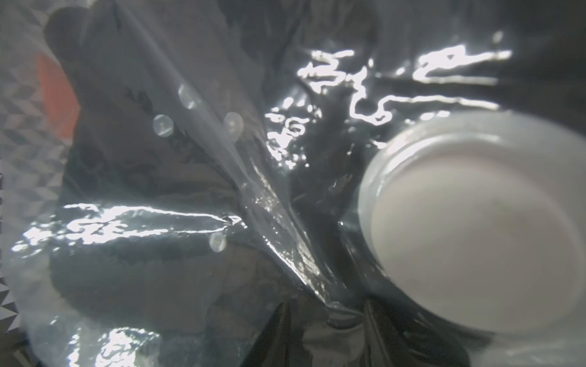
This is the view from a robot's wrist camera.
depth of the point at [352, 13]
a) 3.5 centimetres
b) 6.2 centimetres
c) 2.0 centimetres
b
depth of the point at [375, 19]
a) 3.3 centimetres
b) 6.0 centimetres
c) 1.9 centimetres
b
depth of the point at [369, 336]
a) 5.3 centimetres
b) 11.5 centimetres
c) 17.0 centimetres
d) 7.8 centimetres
d
